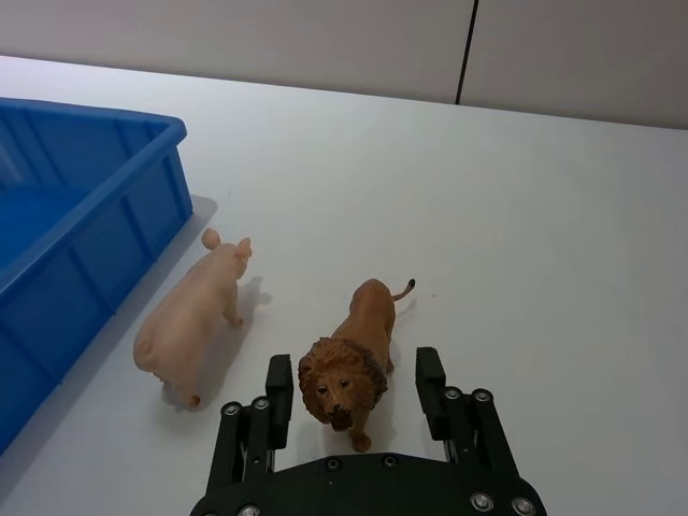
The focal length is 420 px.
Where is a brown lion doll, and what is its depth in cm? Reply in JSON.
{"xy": [345, 370], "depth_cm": 15.9}
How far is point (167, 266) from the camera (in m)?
0.29
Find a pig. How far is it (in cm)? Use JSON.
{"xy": [173, 339], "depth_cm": 19.3}
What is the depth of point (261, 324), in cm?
25.5
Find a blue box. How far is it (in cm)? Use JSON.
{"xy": [101, 167], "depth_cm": 32.3}
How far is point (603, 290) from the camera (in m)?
0.27
